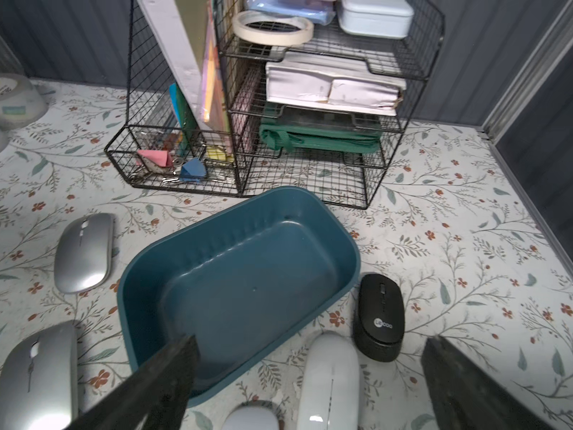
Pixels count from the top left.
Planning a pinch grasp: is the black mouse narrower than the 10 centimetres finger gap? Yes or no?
Yes.

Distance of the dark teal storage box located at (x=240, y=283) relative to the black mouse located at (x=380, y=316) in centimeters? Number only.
18.4

